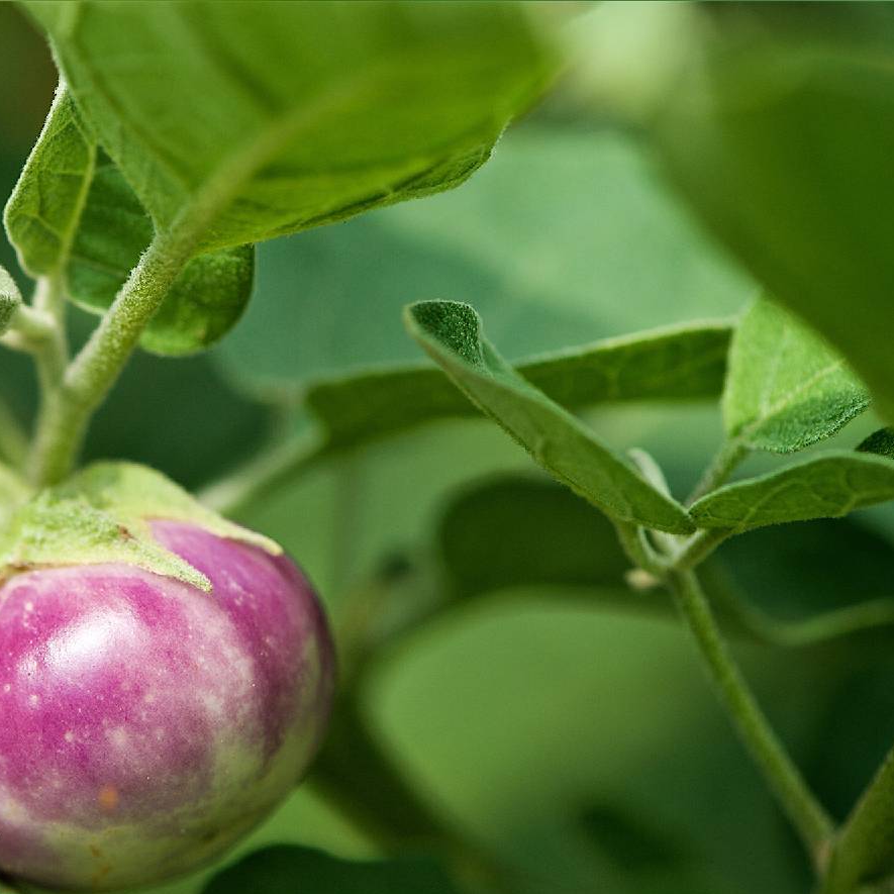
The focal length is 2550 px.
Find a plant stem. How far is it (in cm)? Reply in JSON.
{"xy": [751, 718], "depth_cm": 28.4}
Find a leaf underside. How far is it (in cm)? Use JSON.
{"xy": [548, 373], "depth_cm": 29.2}
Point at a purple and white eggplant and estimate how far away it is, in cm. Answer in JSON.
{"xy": [112, 684], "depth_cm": 26.3}
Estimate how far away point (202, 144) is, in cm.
24.1
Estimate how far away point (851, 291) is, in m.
0.215
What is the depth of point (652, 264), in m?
0.388
